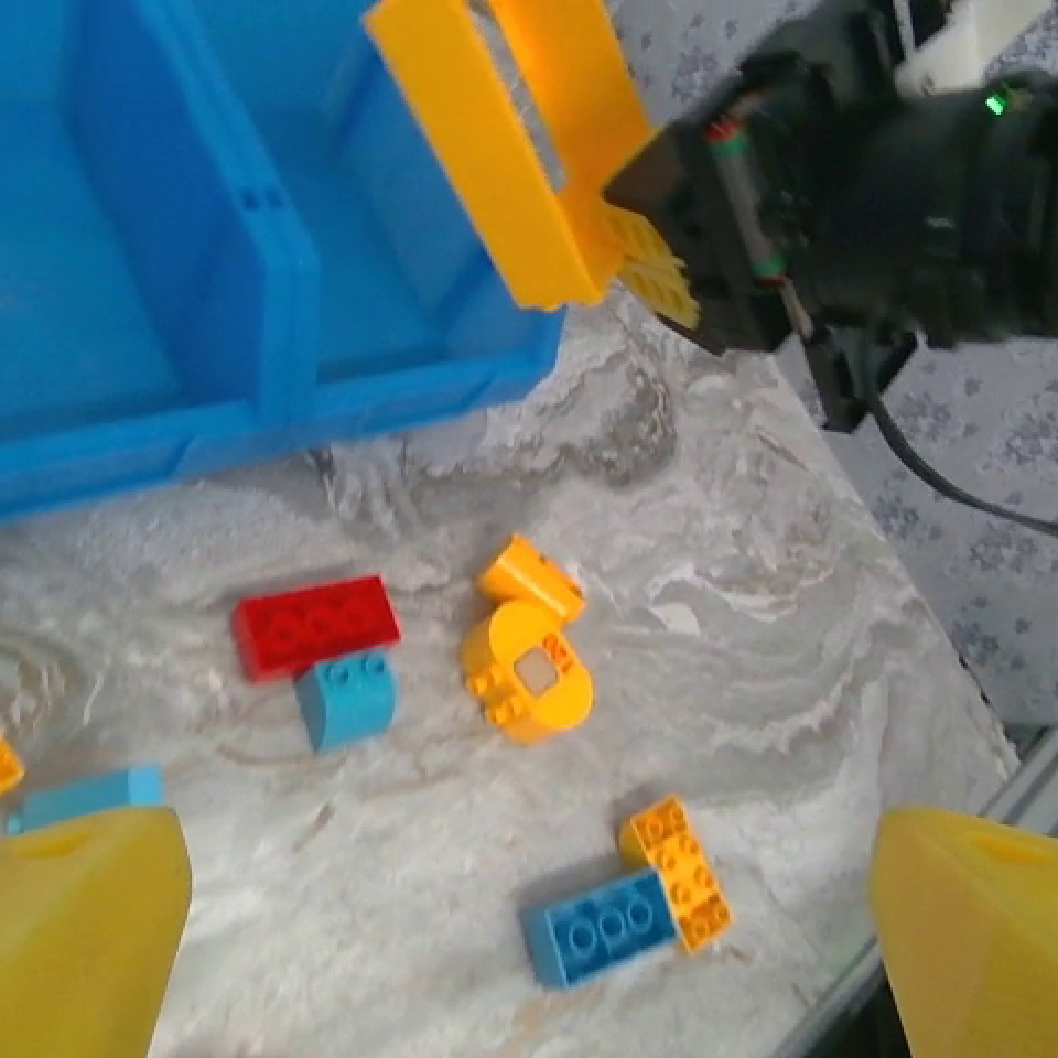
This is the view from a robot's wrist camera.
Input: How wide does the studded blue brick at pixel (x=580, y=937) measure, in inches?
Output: 1.3 inches
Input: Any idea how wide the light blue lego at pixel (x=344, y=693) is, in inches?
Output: 1.5 inches
